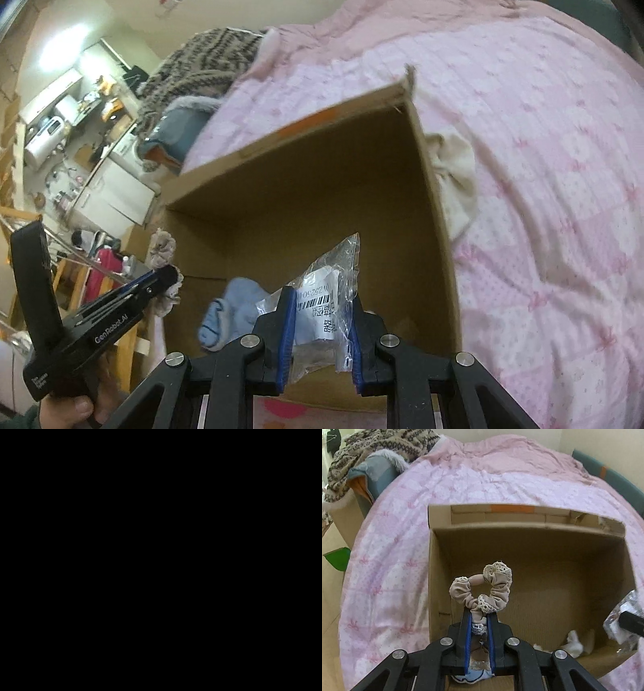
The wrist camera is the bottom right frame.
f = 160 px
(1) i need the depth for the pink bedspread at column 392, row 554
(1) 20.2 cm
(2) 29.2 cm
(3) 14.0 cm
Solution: (2) 29.2 cm
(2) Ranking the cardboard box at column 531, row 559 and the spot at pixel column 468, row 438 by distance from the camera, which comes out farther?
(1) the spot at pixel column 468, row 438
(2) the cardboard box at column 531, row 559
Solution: (1) the spot at pixel column 468, row 438
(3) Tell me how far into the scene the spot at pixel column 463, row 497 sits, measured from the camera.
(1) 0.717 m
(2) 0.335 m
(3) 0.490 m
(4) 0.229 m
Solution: (3) 0.490 m
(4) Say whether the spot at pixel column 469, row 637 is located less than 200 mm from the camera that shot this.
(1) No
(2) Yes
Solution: (2) Yes
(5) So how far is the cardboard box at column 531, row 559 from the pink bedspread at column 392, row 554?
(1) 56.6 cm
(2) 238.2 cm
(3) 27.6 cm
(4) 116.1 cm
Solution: (3) 27.6 cm
